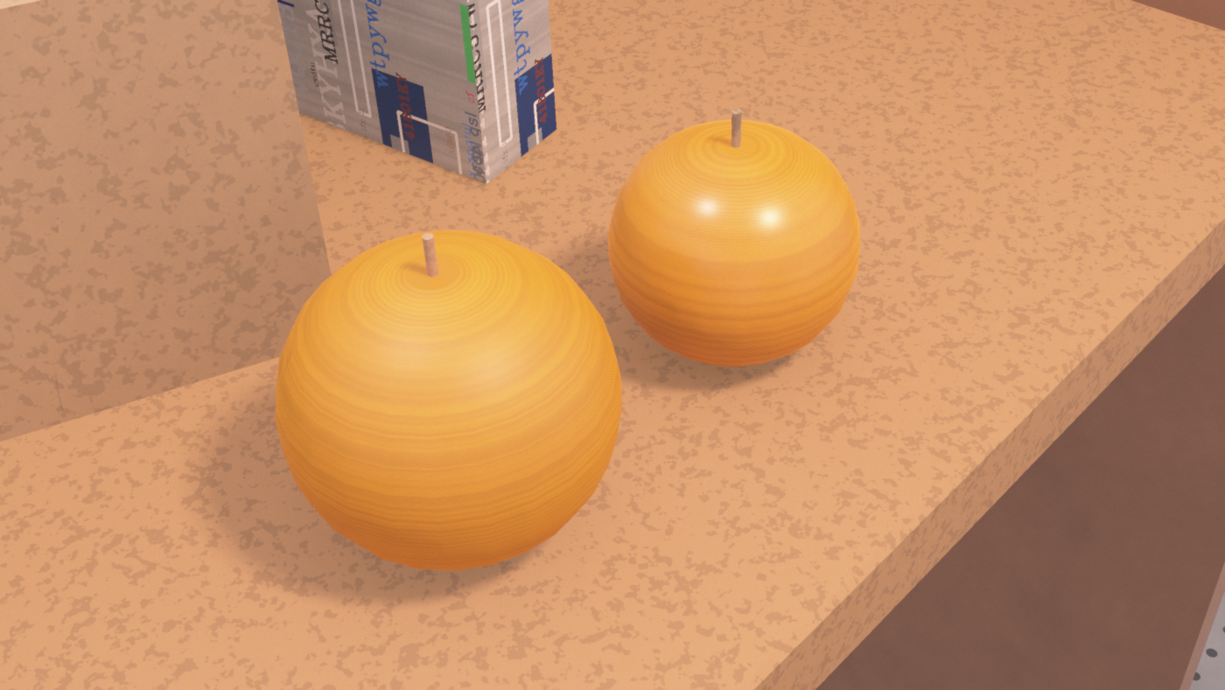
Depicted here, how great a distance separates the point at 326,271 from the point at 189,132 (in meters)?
0.06

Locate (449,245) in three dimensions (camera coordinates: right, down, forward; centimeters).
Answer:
(-3.7, -2.3, 33.8)

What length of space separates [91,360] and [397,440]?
0.418 feet

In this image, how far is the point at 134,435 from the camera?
40.1cm

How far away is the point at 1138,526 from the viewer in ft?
2.30

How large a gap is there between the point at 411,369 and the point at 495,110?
180mm

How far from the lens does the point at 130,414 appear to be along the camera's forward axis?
0.41 m

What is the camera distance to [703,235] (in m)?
0.37

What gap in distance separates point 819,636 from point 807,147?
0.13 meters

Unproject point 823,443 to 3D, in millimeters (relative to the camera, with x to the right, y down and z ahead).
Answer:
(55, 26, 390)

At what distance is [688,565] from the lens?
36.0 centimetres

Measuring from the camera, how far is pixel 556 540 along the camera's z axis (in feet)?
1.21

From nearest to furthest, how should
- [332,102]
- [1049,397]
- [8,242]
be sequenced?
[8,242] < [1049,397] < [332,102]

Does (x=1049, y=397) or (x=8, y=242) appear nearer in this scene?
(x=8, y=242)

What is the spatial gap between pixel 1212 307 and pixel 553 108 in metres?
0.29

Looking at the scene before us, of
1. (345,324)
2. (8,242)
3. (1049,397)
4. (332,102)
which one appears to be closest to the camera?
(345,324)

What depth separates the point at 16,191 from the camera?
361 mm

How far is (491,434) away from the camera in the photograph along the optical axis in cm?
31.5

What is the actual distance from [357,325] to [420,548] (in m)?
0.05

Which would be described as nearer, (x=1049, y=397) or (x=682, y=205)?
(x=682, y=205)

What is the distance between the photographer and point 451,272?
0.33 metres

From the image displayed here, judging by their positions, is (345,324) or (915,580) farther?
(915,580)

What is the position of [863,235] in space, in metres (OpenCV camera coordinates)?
(0.077, -0.034, 0.459)
